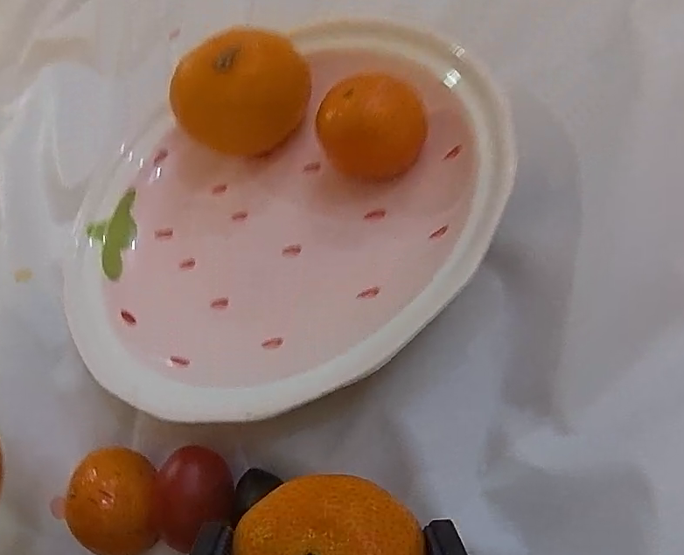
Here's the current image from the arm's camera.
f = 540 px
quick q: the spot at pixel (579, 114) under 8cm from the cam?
nope
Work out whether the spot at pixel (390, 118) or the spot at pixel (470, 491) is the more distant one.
the spot at pixel (390, 118)
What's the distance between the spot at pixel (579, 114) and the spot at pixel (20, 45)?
roughly 43.0cm
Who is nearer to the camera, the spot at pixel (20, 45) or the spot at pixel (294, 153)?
the spot at pixel (294, 153)
